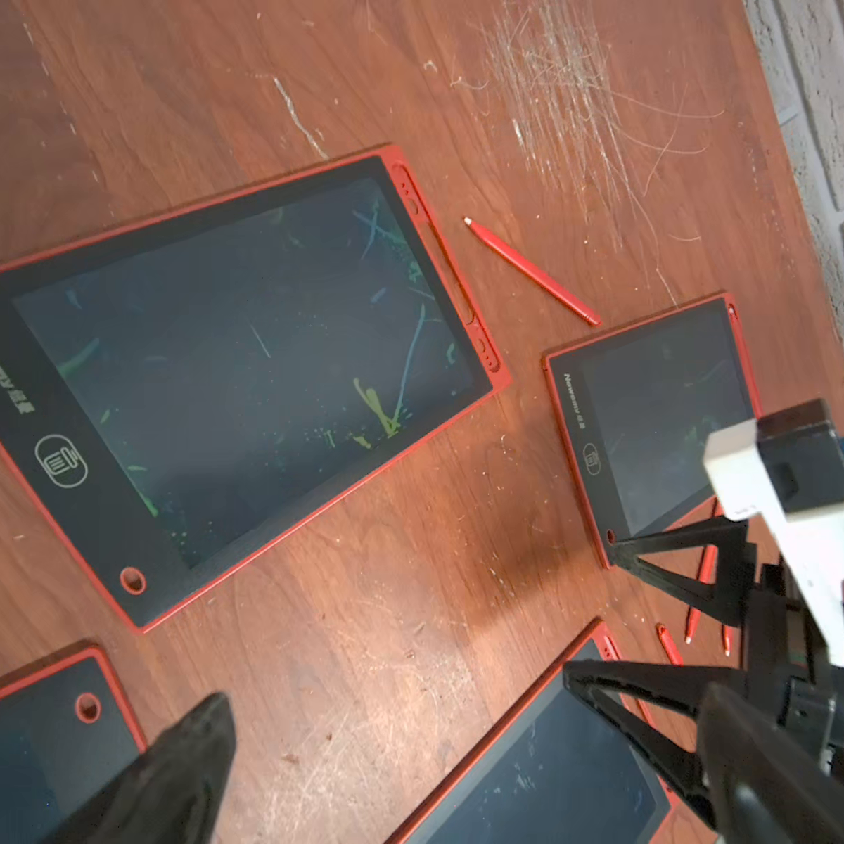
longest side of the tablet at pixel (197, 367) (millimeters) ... 221
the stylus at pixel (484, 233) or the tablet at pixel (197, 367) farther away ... stylus
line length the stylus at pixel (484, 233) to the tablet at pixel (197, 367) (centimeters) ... 17
